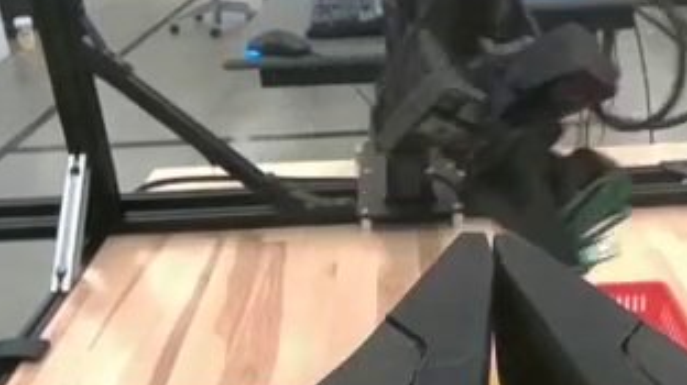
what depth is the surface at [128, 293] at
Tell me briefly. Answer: The depth of the surface at [128, 293] is 76.6 cm.
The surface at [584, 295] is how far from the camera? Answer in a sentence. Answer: The z-distance from the camera to the surface at [584, 295] is 8.1 cm.
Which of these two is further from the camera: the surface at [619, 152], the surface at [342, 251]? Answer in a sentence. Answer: Seen from the camera, of the surface at [619, 152] and the surface at [342, 251] the further one is the surface at [619, 152].
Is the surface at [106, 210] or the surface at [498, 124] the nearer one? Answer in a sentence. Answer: The nearer to the camera, of the surface at [106, 210] and the surface at [498, 124], is the surface at [498, 124].
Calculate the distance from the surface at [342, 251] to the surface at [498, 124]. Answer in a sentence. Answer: The distance from the surface at [342, 251] to the surface at [498, 124] is 41.7 cm.
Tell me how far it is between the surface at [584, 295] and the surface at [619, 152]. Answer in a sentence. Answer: Measured point to point, the surface at [584, 295] and the surface at [619, 152] are 92.2 cm apart.
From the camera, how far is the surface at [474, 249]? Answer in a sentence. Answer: The range from the camera to the surface at [474, 249] is 9.7 cm.
